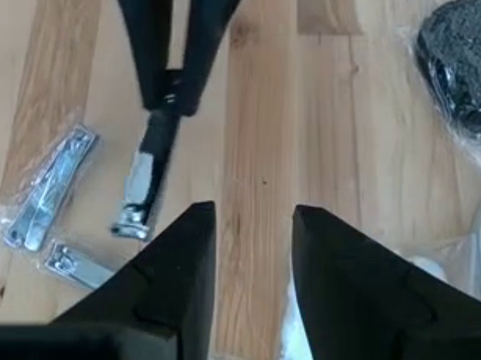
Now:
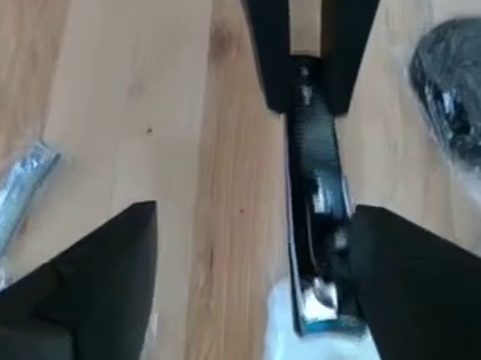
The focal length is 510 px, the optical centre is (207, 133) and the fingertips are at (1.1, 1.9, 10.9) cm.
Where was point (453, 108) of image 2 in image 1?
[455, 81]
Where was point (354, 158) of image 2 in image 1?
[366, 132]
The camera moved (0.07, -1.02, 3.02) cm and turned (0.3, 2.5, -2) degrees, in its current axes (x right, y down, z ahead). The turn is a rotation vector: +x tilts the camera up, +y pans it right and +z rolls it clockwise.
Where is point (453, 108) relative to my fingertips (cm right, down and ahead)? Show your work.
In image 1: (455, 81)
Lens distortion: small
With the camera's turn undone = (455, 81) rotated by (-0.3, -2.5, 2) degrees = (430, 93)
Shift in x = 430 - 453 = -23 px
Pixels from centre = 430 - 207 = 223 px
Depth = (focal length · move right - pixels from centre · move ahead) / shift = (510 · 0.07 - 223 · 3.02) / (-23) = (35.7 - 673.46) / (-23) = -637.76 / (-23) = 27.7 cm
Right of the camera = (x - centre x) · depth / focal length = (453 - 207) · 27.7 / 510 = 13.4 cm
Down from the camera = (y - centre y) · depth / focal length = (108 - 133) · 27.7 / 510 = -1.4 cm
Offset = (right, down, depth) - fingertips = (13.4, -1.4, 27.7) - (1.1, 1.9, 10.9) = (12.3, -3.3, 16.8) cm
Between the fingers? no
